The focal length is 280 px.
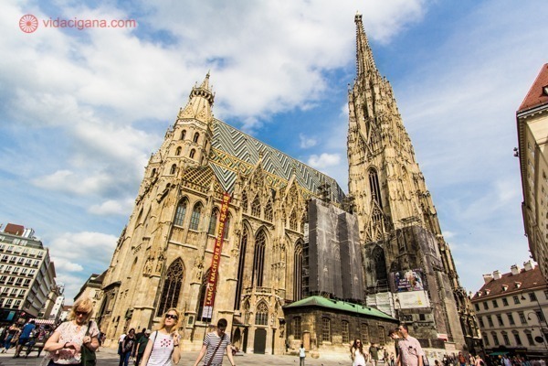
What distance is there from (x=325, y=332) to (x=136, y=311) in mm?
14524

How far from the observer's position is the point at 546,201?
18.7 m

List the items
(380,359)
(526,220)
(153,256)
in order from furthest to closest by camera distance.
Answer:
(526,220), (380,359), (153,256)

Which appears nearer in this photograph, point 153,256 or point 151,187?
point 153,256

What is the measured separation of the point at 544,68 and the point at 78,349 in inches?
1166

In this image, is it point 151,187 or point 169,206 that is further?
point 151,187

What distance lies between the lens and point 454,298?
3033 centimetres

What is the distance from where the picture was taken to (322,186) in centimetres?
3788

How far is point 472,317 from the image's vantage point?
103 ft

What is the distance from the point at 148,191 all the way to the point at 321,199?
69.2 ft

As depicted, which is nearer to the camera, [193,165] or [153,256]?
[153,256]

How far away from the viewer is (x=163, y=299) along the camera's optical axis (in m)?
20.3

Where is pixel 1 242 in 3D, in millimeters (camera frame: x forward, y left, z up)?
(52875, 51730, -11178)

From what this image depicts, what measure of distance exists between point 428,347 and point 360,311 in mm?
6459

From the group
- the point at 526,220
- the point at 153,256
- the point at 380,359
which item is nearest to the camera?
the point at 153,256

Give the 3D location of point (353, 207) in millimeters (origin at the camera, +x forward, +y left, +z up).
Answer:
(37625, -10790, -3268)

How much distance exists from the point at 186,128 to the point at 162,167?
212 inches

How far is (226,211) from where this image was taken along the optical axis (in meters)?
25.6

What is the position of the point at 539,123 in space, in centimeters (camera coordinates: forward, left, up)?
(1633, -1555, 345)

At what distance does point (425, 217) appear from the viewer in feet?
121

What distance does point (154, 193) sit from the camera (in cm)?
2622

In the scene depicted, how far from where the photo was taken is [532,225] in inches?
1118

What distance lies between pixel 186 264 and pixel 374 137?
32773 millimetres
